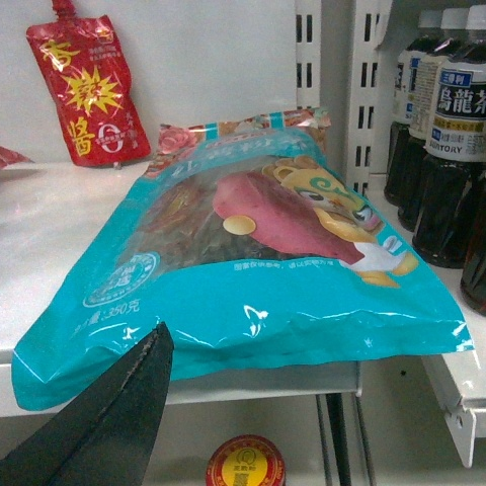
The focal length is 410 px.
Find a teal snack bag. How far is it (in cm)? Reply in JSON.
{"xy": [241, 273], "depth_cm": 20.7}
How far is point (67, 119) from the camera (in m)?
0.46
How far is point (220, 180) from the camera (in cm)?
29.8
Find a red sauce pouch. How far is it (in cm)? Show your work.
Position in the image: (80, 91)
Opposite edges: (52, 96), (129, 67)
Span in pixels = √((129 - 52)² + (96 - 67)²) = 82 px
Physical span ≈ 9.1 cm
Depth = focal length · physical span / span in pixels = 410 · 9.1 / 82 = 45.5 cm
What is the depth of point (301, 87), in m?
0.49
